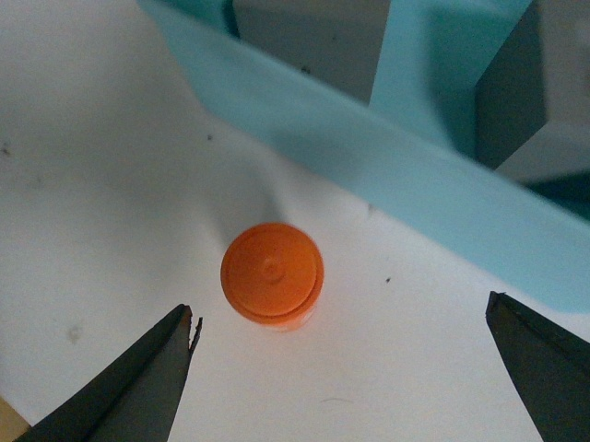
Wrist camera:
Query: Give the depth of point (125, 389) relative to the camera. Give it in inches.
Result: The depth of point (125, 389) is 2.7 inches.
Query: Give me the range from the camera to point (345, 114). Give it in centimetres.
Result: The camera sees point (345, 114) at a depth of 17.0 centimetres.
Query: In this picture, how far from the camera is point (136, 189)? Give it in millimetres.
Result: In this image, the depth of point (136, 189) is roughly 261 millimetres.
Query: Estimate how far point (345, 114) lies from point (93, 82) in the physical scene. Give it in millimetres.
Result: The estimated distance from point (345, 114) to point (93, 82) is 235 millimetres.
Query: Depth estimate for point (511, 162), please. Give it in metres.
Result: Along the camera's viewing axis, point (511, 162) is 0.214 metres out.
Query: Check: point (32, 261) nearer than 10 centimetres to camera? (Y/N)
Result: N
